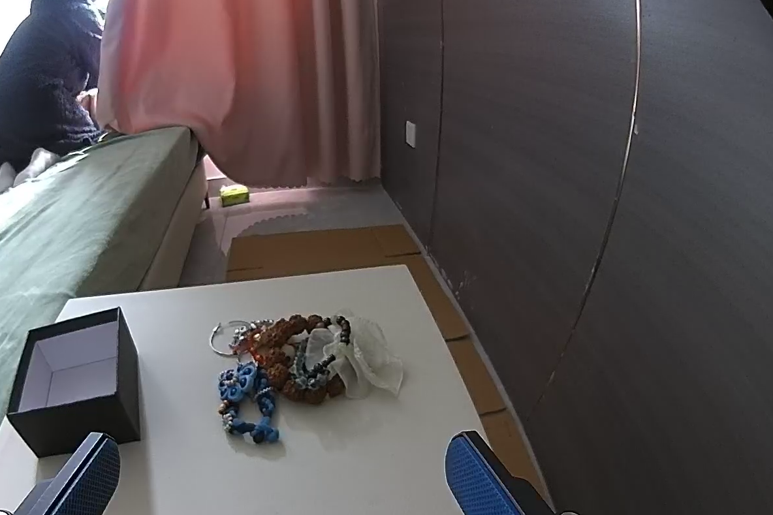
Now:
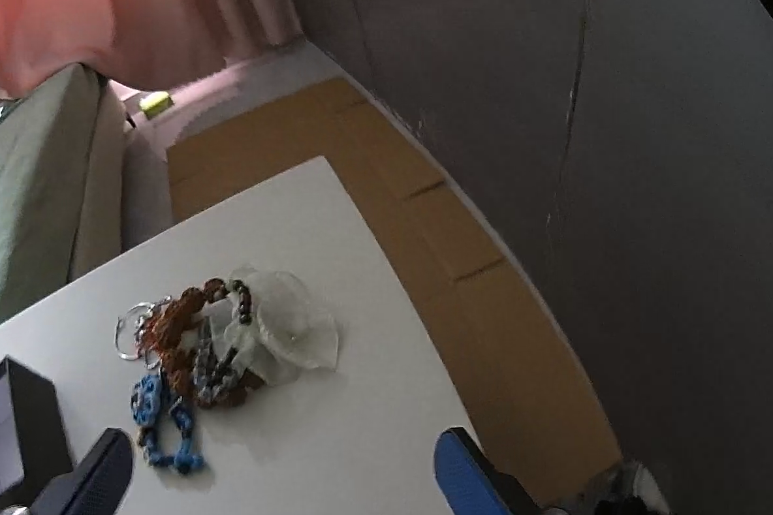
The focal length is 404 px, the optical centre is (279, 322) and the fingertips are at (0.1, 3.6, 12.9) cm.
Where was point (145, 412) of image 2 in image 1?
[236, 388]
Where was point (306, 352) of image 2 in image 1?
[381, 378]
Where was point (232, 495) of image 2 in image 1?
[297, 467]
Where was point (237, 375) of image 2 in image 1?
[329, 377]
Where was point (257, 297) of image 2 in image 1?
[354, 331]
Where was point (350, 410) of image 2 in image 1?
[404, 425]
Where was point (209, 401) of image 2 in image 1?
[303, 389]
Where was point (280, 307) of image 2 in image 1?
[366, 344]
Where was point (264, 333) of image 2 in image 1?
[357, 352]
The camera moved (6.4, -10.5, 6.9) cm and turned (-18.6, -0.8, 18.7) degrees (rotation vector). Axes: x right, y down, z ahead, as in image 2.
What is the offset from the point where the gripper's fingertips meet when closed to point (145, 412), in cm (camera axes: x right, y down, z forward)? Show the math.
Match in image 1: (236, 388)
Lens distortion: small
With the camera's turn undone = (236, 388) rotated by (18.6, 0.8, -18.7) degrees = (244, 267)
Disparity in y = 267 - 412 = -145 px
Pixels from centre = 267 - 322 = -55 px
Depth = (focal length * move down - pixels from centre * move ahead) / disparity = (404 * (-10.5) - (-55) * 6.9) / (-145) = (-4242 - (-379.5)) / (-145) = -3862.5 / (-145) = 26.6 cm
Right of the camera ~ -9.4 cm
Down from the camera ~ 6.3 cm
From the fingertips = (right, down, depth) - fingertips = (-9.4, 6.3, 26.6) - (0.1, 3.6, 12.9) = (-9.5, 2.7, 13.7) cm
Would closing now pinch that exact spot? no
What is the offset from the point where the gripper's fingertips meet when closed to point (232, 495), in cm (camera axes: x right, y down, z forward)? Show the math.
Match in image 1: (297, 467)
Lens distortion: small
With the camera's turn undone = (297, 467) rotated by (18.6, 0.8, -18.7) degrees = (324, 319)
Disparity in y = 319 - 495 = -176 px
Pixels from centre = 319 - 322 = -3 px
Depth = (focal length * move down - pixels from centre * move ahead) / disparity = (404 * (-10.5) - (-3) * 6.9) / (-176) = (-4242 - (-20.7)) / (-176) = -4221.3 / (-176) = 24.0 cm
Right of the camera ~ -3.0 cm
Down from the camera ~ 11.0 cm
From the fingertips = (right, down, depth) - fingertips = (-3.0, 11.0, 24.0) - (0.1, 3.6, 12.9) = (-3.1, 7.4, 11.1) cm
Would closing now pinch that exact spot? no
